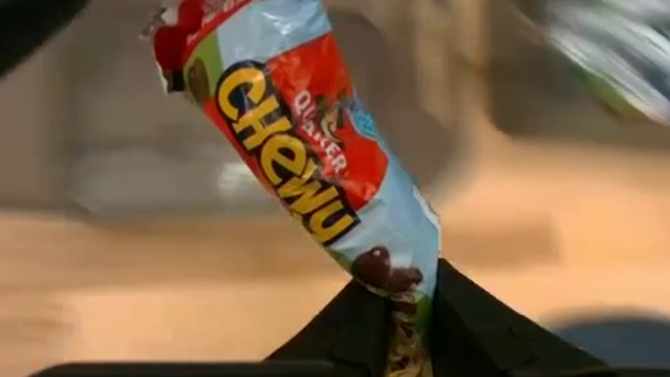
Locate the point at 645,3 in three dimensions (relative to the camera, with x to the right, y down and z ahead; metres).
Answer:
(0.194, -0.116, 0.261)

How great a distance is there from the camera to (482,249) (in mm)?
251

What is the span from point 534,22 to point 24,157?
0.992 ft

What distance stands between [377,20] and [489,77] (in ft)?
0.258

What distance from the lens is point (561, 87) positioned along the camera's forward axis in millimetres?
278

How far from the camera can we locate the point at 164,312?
0.724 feet

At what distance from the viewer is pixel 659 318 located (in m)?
0.258

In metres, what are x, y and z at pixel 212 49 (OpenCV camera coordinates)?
(-0.019, -0.022, 0.071)

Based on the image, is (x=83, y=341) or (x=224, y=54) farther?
(x=83, y=341)

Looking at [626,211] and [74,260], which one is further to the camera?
[626,211]

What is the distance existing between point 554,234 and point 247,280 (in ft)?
0.606

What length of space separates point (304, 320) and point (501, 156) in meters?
0.153

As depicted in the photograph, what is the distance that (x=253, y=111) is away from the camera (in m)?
0.071

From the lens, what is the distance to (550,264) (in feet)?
0.839

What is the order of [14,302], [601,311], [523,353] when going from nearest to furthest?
[523,353], [14,302], [601,311]

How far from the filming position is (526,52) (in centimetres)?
27.9

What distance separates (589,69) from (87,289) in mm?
304

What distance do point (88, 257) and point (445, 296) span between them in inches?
7.80

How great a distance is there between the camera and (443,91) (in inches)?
10.49

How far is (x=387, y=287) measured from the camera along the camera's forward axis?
0.259 feet

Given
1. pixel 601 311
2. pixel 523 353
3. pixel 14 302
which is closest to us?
pixel 523 353

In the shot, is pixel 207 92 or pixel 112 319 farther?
pixel 112 319

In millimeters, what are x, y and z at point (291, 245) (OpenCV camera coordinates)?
(-23, 31, 236)
